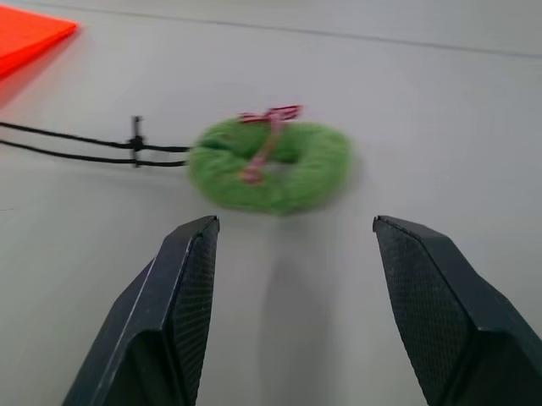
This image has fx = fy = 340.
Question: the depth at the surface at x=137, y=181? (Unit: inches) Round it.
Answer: 6 inches

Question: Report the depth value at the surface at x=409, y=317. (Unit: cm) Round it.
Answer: 8 centimeters

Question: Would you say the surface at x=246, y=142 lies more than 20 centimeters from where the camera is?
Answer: Nope

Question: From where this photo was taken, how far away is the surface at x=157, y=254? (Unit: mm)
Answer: 71 millimeters

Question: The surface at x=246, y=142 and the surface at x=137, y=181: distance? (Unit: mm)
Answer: 57 millimeters

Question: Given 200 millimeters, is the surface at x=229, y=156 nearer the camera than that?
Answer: Yep

